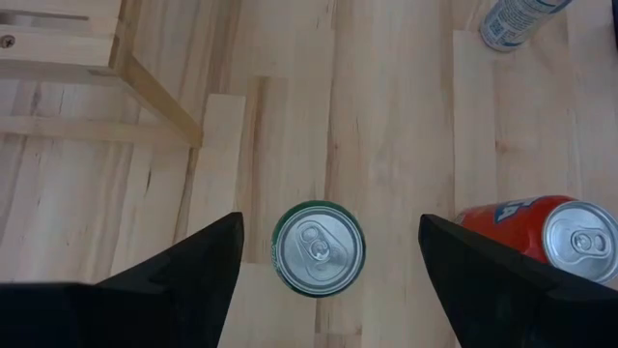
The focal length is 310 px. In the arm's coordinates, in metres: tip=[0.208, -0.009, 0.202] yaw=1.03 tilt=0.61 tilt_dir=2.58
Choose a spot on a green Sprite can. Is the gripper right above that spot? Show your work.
Green Sprite can: at (319, 246)
Spot straight below the gripper: (326, 244)
Gap right in the picture ~ -0.004 m
Gap up in the picture ~ -0.001 m
Picture right, in the arm's axes = (cos(yaw), sin(yaw)) = (cos(1.03), sin(1.03)) = (0.515, 0.857)
Picture up, in the arm's axes = (-sin(yaw), cos(yaw)) = (-0.857, 0.515)
Move = gap right * picture right + gap up * picture up = -0.004 * (0.515, 0.857) + (-0.001) * (-0.857, 0.515) = (-0.001, -0.004) m
Target = tip + move = (0.208, -0.009) + (-0.001, -0.004) = (0.207, -0.013) m
Length of the move = sqrt((-0.001)**2 + (-0.004)**2) = 0.004 m
Lined up (within 0.02 m)? 0.004 < 0.02, so yes
